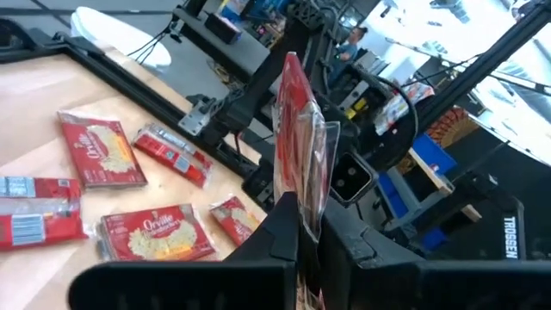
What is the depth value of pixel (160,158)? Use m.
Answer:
about 0.563 metres
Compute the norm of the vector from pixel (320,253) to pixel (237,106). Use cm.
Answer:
about 58.5 centimetres
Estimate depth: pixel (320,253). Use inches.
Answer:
about 3.2 inches
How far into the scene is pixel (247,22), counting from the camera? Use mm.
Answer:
about 1102 millimetres
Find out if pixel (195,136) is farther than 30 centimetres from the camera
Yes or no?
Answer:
yes
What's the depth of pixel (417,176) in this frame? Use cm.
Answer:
about 312.0 centimetres
